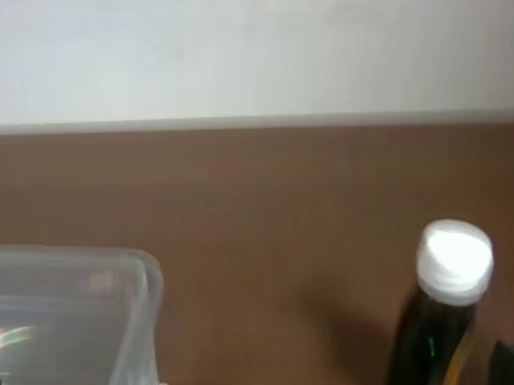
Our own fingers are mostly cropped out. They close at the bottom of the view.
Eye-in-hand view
**to reach the small dark bottle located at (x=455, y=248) do the jaws go right? Write 1 for yes and 0 for no.**
1

**what is distance of the small dark bottle to the camera**
about 8.2 inches

